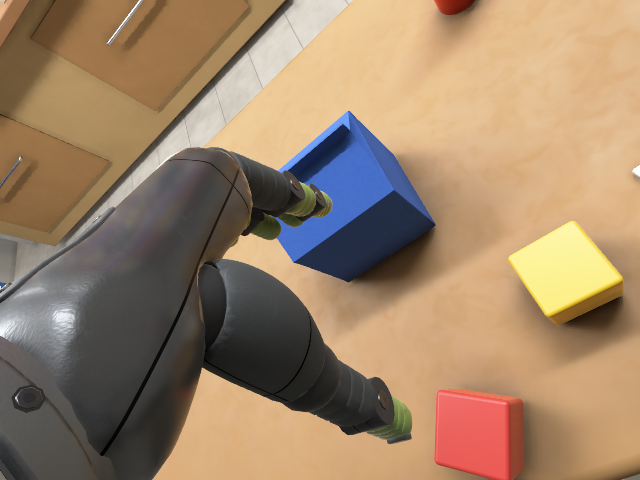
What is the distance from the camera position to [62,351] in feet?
0.219

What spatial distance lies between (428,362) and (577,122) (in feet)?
0.934

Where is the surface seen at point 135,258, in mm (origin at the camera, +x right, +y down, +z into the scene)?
(-38, 4, 84)

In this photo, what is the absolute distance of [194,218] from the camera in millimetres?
103

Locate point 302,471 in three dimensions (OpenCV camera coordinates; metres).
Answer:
(-0.021, 0.272, 0.473)

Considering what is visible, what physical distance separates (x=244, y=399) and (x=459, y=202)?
1.258 ft

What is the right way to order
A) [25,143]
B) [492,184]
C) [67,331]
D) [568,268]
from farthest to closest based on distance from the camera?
1. [25,143]
2. [492,184]
3. [568,268]
4. [67,331]

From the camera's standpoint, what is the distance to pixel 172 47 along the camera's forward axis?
7.200ft

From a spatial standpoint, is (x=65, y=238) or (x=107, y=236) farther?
(x=65, y=238)

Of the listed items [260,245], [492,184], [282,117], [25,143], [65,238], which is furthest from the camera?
[65,238]

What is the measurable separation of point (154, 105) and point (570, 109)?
8.134ft

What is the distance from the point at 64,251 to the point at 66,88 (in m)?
2.633

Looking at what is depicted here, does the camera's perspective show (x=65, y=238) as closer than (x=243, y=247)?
No

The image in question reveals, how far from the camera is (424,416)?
0.410 meters

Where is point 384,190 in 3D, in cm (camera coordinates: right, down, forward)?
(6.0, -4.6, 37.7)

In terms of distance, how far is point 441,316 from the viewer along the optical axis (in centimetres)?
42.7

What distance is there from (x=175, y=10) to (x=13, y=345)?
7.918ft

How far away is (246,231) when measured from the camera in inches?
8.67

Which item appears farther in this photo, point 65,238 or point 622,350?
point 65,238

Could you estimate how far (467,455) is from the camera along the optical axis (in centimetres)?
32.4

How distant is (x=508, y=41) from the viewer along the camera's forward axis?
1.539ft

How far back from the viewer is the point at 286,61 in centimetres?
213.0

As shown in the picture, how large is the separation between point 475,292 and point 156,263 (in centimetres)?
38.4
